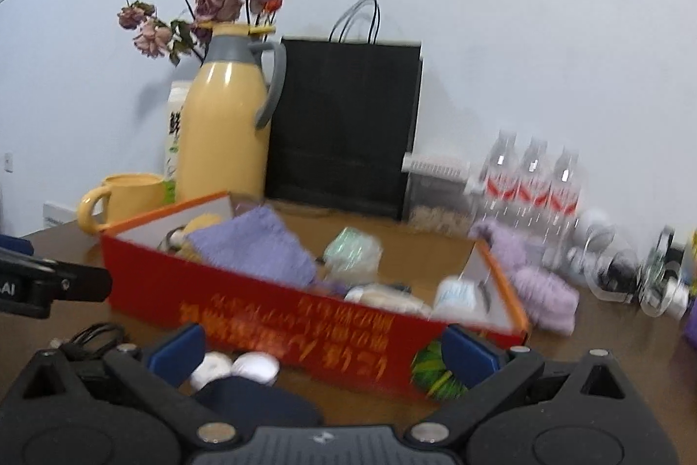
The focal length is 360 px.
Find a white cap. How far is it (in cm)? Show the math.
Location: (260, 366)
Endpoints: (236, 359), (278, 372)
Span in the image = sqrt((278 - 236)^2 + (372 - 359)^2) = 44 px
Physical span ≈ 3.0 cm
Distance from the camera = focal length * physical span / span in the image = 360 * 3.0 / 44 = 24.5 cm
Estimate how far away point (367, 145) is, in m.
0.56
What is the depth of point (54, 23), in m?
0.86
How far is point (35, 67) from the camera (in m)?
0.94
